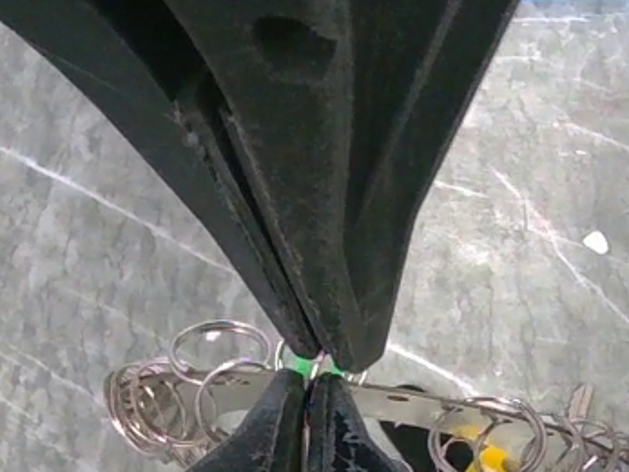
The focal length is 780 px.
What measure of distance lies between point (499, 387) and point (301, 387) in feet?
0.584

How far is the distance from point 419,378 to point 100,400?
128mm

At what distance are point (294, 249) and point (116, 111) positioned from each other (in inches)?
1.17

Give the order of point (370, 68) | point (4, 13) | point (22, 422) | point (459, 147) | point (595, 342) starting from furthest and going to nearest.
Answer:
1. point (459, 147)
2. point (22, 422)
3. point (595, 342)
4. point (370, 68)
5. point (4, 13)

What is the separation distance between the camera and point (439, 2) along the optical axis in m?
0.107

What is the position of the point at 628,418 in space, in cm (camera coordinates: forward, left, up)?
(27.9, -11.6, -6.7)

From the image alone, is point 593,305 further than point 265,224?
Yes

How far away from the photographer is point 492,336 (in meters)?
0.302

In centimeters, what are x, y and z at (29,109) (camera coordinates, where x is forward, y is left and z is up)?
(39.3, 13.9, 6.1)

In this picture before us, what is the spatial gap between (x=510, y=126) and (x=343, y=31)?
0.937 ft

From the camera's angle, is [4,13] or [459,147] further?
[459,147]

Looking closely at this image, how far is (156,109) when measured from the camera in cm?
9.6

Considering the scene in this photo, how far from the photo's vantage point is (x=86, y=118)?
1.261 ft

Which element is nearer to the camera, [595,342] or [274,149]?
[274,149]

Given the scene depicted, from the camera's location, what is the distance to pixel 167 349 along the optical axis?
32.1 cm

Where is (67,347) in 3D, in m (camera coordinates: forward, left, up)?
(0.328, 0.103, -0.047)

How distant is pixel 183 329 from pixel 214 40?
10.05 inches

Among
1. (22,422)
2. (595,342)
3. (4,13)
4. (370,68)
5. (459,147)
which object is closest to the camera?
(4,13)

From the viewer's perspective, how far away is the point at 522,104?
0.350 meters

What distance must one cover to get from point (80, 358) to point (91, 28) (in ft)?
0.856

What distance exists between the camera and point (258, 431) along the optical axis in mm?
109

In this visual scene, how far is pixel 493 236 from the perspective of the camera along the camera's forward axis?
32.2cm

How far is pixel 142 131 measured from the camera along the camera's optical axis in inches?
4.03
